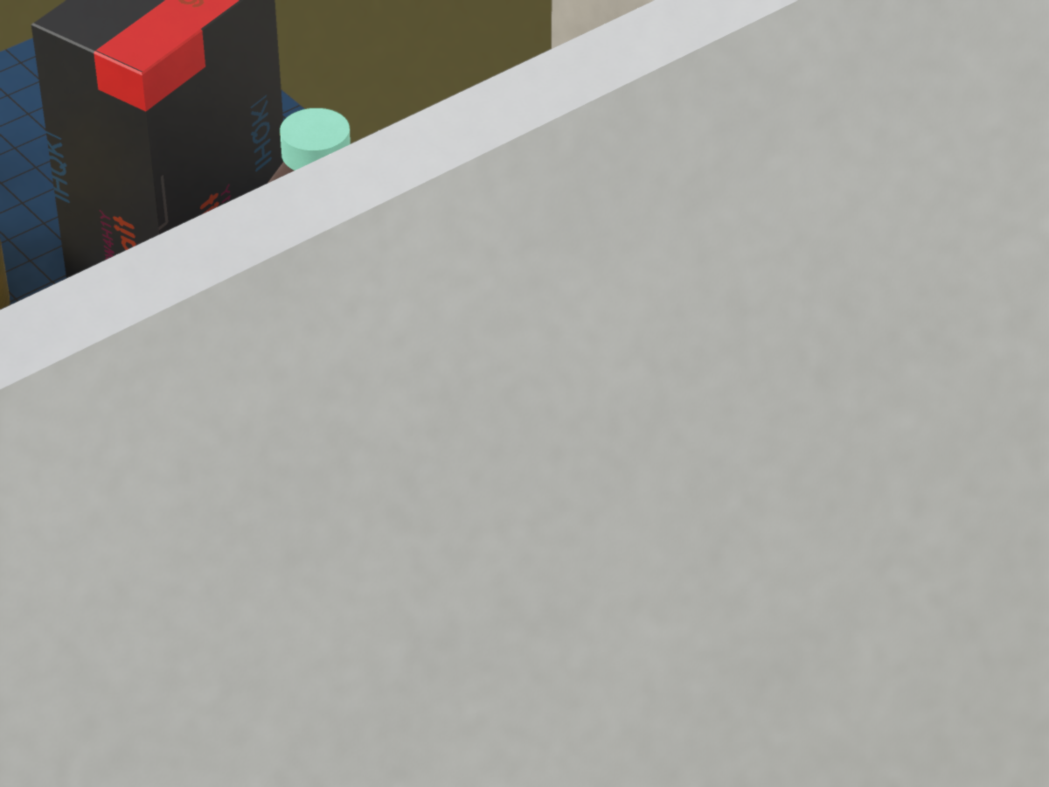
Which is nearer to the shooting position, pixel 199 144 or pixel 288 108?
pixel 199 144

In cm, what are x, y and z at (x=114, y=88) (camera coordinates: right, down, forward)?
(-18.4, -13.7, 130.8)

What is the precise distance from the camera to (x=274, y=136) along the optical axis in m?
1.401

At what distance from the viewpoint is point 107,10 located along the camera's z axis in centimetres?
132.5

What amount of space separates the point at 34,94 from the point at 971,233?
34.81 inches

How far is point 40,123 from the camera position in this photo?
5.009ft

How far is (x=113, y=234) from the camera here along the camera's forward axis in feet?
4.509

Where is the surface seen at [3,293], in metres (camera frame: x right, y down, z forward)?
(-0.251, -0.048, 1.402)

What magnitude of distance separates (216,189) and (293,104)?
17.4 centimetres

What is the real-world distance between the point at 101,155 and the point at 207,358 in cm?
77.1

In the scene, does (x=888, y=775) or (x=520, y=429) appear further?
(x=888, y=775)

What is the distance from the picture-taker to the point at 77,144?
1.350 metres

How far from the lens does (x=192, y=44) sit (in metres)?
1.313

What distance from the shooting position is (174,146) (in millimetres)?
1333

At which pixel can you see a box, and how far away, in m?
(155, 114), 1.310 m

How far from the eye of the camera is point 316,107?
108.73 inches

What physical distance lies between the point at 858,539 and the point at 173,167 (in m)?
0.610

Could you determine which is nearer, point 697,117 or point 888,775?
point 697,117
